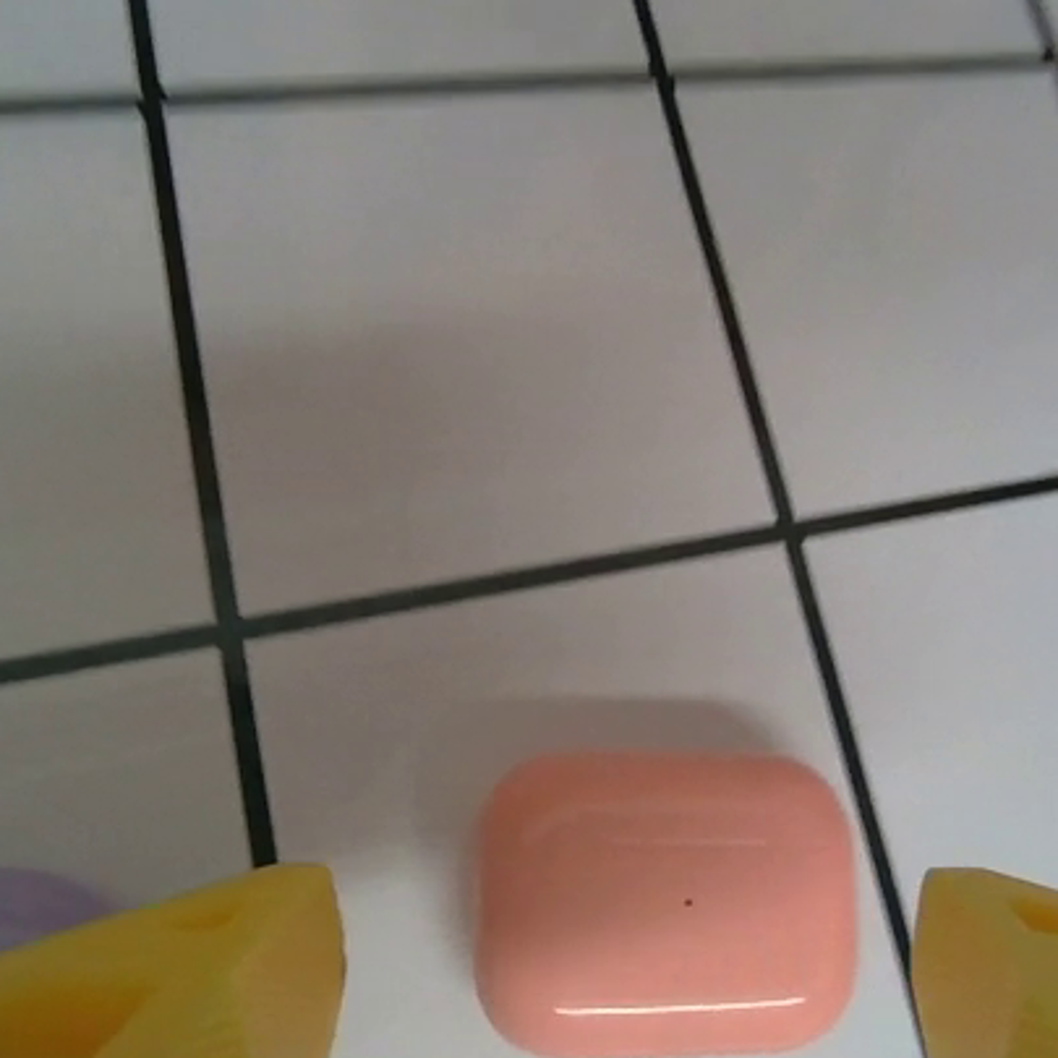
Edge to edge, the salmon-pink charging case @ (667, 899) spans 0.06 m.
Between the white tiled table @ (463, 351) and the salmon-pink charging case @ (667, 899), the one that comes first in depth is the salmon-pink charging case.
